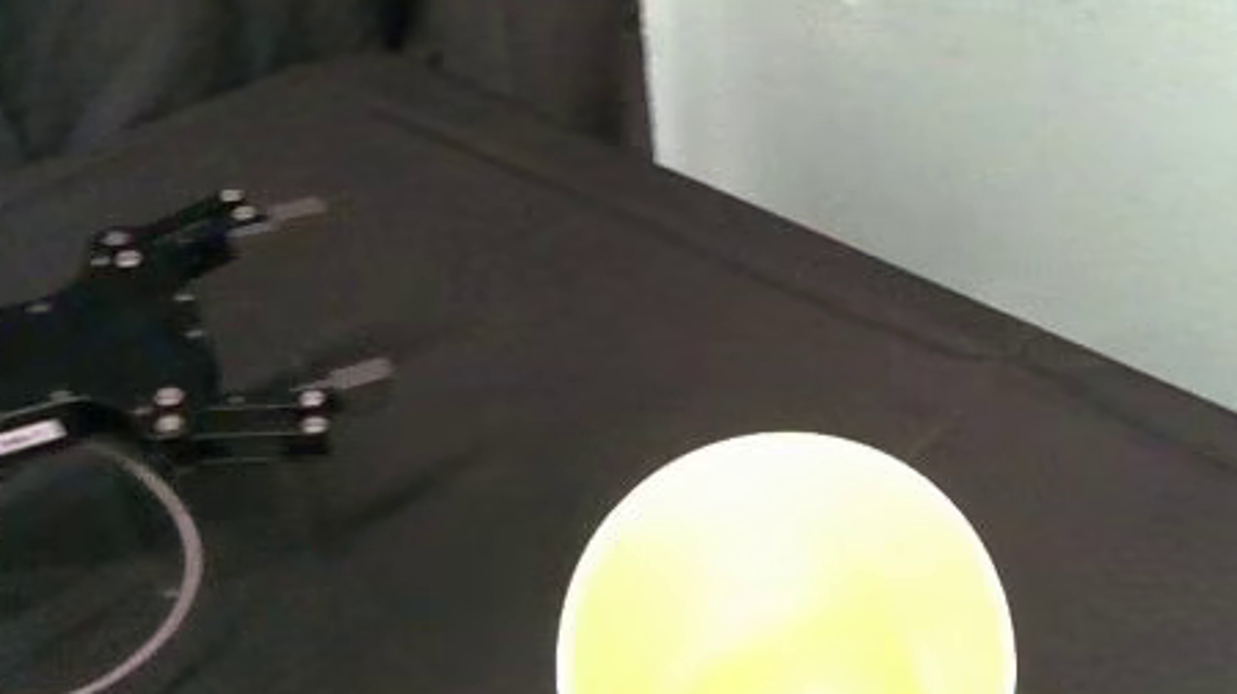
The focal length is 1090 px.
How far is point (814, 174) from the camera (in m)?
0.976
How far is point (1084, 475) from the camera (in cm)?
45.2
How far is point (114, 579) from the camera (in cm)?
42.9
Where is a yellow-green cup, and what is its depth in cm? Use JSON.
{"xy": [783, 659], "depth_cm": 18.0}
